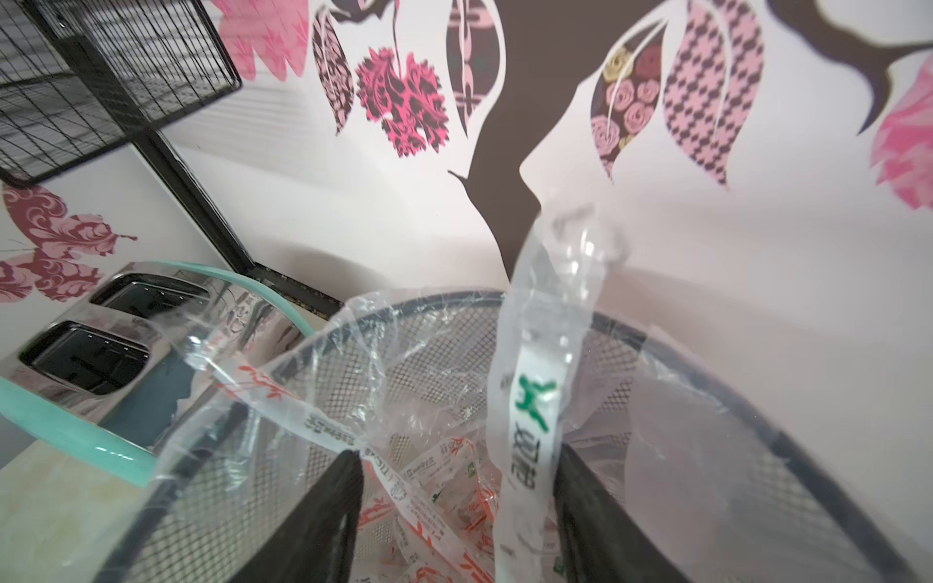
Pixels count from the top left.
What's the straight-line gap from fingertip to the red-printed sleeve at (283,399)? Roughly is fine. Reply in plain English.
Answer: It's 8 cm.
